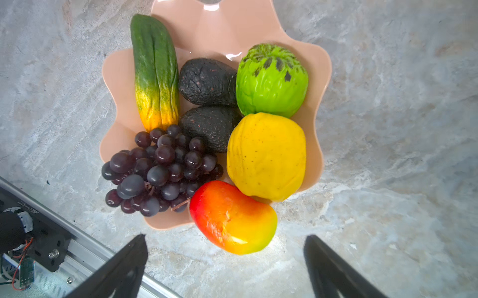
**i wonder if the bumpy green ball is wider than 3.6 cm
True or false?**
true

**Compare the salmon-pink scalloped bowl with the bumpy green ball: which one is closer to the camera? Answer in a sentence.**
In the comparison between the salmon-pink scalloped bowl and the bumpy green ball, the closer to the camera is the bumpy green ball.

